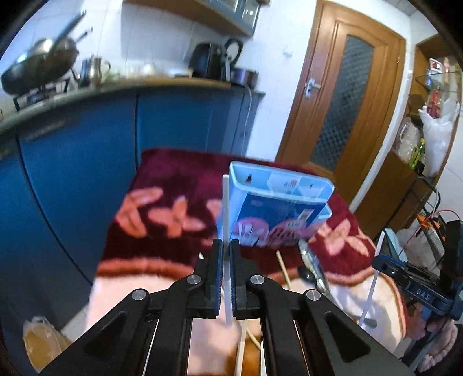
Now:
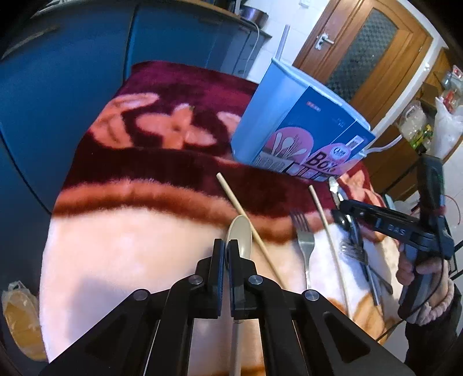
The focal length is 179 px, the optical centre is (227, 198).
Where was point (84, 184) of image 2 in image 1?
[117, 259]
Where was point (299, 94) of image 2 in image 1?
[243, 198]
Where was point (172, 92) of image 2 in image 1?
[172, 186]
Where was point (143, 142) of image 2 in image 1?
[153, 232]
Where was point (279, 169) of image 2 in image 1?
[250, 244]
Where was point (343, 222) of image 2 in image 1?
[308, 275]
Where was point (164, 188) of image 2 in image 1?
[167, 264]
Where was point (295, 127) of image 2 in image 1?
[249, 217]
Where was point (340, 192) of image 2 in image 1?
[308, 251]
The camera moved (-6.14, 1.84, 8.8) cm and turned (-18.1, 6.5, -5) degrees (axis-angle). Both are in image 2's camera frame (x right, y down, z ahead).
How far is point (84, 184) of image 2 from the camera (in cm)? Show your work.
Same point in image 1: (117, 259)
Lens distortion: too large to triangulate
Estimated depth ~ 11.9 cm
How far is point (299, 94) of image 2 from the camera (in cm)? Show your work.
Same point in image 1: (243, 198)
Lens distortion: too large to triangulate
Estimated depth ~ 12.2 cm
